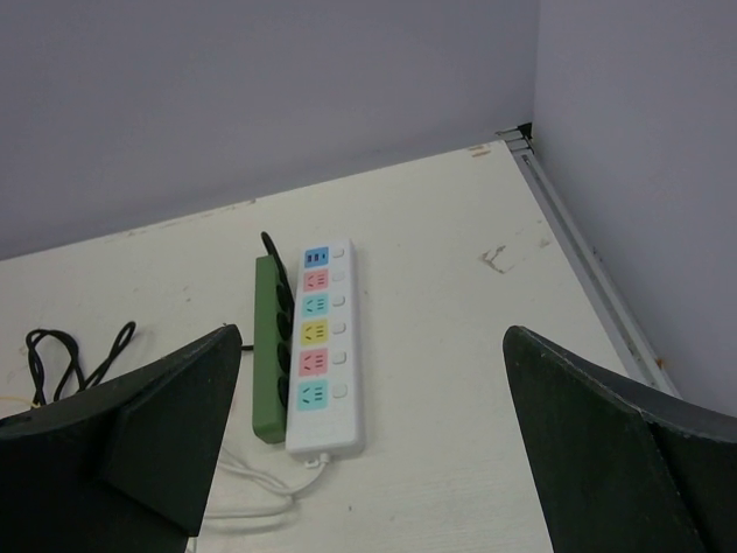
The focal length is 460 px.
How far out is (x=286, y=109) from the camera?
0.745 m

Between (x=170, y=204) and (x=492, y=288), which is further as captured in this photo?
(x=170, y=204)

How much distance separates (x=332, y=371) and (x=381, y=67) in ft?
1.565

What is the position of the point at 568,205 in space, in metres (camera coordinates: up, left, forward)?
(0.108, -0.307, 0.698)

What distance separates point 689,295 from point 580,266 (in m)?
0.145

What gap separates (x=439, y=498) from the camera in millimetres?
435

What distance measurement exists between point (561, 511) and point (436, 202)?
24.87 inches

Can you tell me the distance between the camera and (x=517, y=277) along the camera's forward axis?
1.929ft

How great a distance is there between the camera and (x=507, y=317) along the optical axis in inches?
21.70

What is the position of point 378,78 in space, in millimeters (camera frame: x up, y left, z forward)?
(311, -16, 724)

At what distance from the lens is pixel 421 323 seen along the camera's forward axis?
0.572m

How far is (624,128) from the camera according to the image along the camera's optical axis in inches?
20.21

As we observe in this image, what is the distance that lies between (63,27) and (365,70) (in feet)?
1.377

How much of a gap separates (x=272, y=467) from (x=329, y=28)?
0.590 meters

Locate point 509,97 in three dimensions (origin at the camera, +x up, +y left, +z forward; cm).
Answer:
(30.2, -23.8, 77.1)

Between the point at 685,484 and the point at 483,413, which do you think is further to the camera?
the point at 483,413

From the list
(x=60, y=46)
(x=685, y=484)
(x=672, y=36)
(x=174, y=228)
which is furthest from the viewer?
(x=174, y=228)

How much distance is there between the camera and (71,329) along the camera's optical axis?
0.698m

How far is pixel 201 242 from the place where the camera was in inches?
30.32

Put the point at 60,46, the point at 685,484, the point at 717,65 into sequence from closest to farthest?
1. the point at 685,484
2. the point at 717,65
3. the point at 60,46

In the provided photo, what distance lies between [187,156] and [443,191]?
44.0cm

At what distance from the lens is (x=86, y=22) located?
62.7 centimetres

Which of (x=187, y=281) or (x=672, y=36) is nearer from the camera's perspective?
(x=672, y=36)
